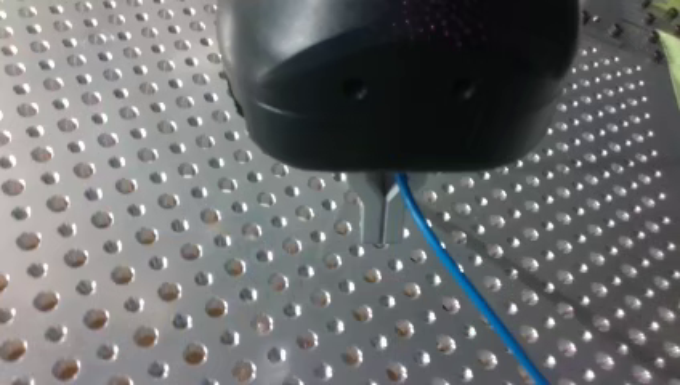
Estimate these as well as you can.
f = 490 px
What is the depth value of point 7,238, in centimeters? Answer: Its depth is about 19.9 cm.
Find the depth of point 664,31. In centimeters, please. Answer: 44.8 cm or so.
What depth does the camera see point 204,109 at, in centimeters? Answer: Roughly 26.2 cm.
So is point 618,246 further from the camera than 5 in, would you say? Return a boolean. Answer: True
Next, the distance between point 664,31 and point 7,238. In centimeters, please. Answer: 52.9 cm or so.
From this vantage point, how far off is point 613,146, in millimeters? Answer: About 335 mm.
